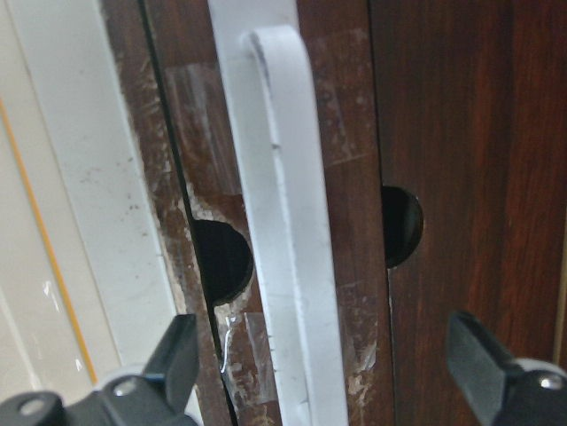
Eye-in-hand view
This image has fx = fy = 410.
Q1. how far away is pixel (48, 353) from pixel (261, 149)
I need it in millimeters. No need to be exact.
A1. About 120 mm.

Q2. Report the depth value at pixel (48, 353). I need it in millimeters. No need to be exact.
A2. I'd estimate 167 mm.

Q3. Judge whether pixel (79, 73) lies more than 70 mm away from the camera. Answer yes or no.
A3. yes

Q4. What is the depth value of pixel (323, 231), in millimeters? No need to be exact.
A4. Depth: 134 mm.

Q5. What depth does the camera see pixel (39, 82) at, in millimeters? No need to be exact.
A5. Maybe 139 mm.

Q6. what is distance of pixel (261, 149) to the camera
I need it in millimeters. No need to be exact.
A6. Approximately 148 mm.

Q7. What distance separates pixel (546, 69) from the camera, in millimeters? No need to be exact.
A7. It's 178 mm away.

